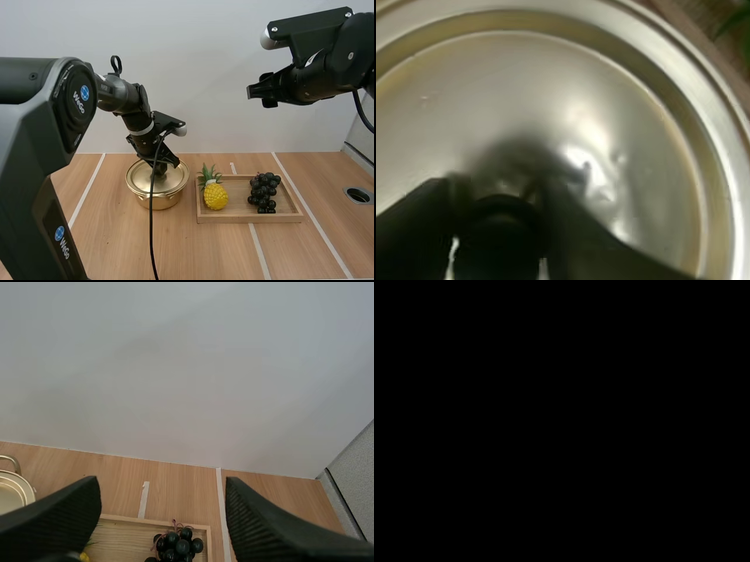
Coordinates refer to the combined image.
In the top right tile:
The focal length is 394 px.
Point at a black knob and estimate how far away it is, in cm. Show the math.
Location: (497, 257)
Edges: (459, 240), (538, 264)
Size in the image = √((538 - 459)² + (264 - 240)²) = 83 px
Actual size ≈ 2.3 cm
Distance = focal length · actual size / size in the image = 394 · 2.3 / 83 = 10.9 cm
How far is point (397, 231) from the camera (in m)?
0.089
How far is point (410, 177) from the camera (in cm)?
13.1
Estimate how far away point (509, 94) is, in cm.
13.1
